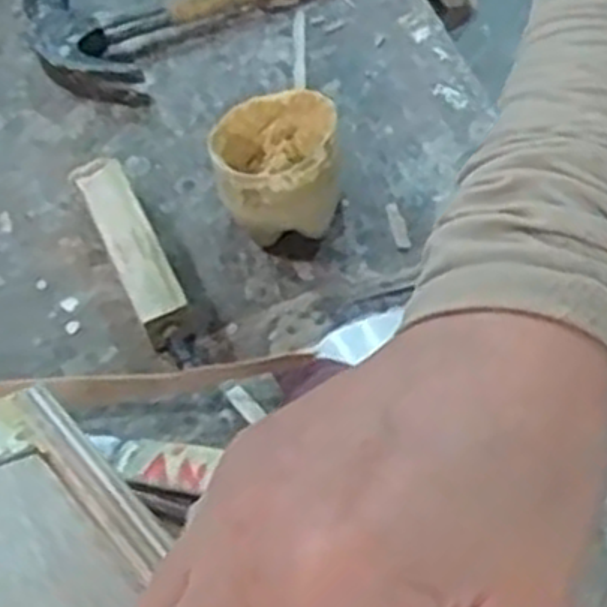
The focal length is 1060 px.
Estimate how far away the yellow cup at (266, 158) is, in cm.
46.9
